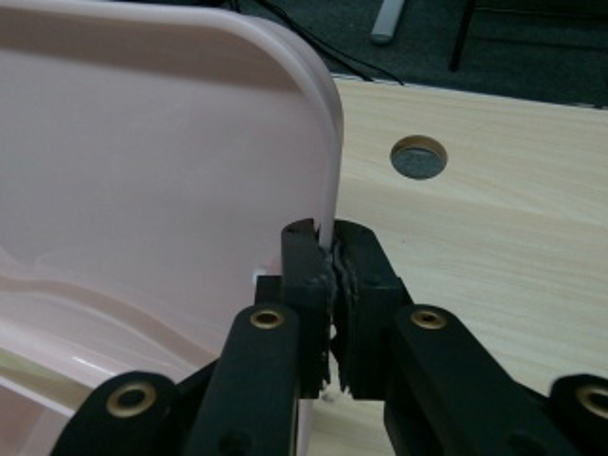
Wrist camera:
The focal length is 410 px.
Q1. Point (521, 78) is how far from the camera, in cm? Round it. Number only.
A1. 117

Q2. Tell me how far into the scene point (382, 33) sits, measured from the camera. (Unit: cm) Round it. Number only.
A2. 128

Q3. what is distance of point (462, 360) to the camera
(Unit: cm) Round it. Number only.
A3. 6

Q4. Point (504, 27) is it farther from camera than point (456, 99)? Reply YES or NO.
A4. YES

